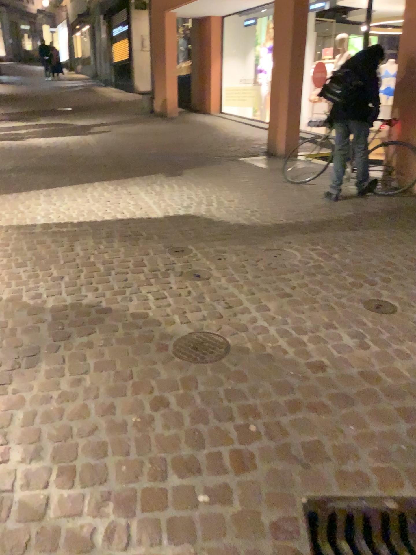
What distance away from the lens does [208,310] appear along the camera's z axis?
105 inches

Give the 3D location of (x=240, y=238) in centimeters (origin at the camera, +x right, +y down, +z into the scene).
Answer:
(28, -27, 383)

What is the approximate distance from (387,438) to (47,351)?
155cm

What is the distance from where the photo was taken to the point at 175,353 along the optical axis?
226cm

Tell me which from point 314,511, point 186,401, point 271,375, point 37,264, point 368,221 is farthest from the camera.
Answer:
point 368,221

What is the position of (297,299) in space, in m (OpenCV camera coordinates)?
(0.55, 0.17, 2.81)

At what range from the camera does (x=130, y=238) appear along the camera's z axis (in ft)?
12.3

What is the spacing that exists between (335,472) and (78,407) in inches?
40.2

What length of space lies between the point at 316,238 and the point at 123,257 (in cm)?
161

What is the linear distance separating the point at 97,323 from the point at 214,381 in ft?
2.56

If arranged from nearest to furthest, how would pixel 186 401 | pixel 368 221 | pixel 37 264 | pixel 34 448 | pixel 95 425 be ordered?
pixel 34 448 → pixel 95 425 → pixel 186 401 → pixel 37 264 → pixel 368 221

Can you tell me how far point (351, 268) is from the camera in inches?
128

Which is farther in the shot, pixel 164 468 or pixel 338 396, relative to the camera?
pixel 338 396

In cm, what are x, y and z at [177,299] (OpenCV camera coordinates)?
(-18, 17, 278)

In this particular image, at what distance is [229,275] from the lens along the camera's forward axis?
123 inches

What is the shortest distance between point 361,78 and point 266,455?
4069mm

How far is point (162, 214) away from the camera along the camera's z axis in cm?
437

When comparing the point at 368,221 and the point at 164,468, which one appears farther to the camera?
the point at 368,221

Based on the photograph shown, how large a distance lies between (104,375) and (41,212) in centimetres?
269

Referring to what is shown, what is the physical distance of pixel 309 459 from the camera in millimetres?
1672

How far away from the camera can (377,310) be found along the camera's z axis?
269 centimetres

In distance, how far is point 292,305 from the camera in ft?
8.99

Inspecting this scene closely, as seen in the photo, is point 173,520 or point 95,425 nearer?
point 173,520
